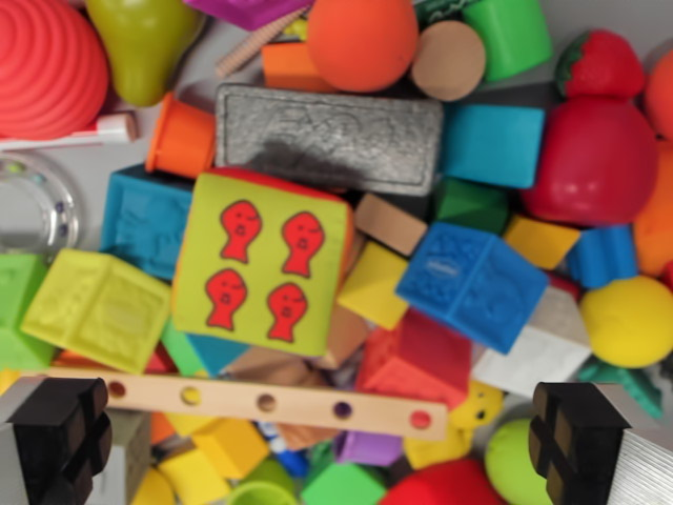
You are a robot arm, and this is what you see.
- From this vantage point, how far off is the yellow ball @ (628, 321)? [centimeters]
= 33.8
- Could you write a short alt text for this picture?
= A robot gripper hovers over a colorful jumble of toy blocks, balls and play fruit.
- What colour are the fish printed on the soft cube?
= Red with dark outlines
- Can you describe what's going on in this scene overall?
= A crowded pile of toys covers a light grey surface, seen from above. There are blocks in many colours, play fruit, balls, a wooden strip with holes and a grey brick with a raised pattern. Two dark gripper fingers reach in from the lower left and right edges.
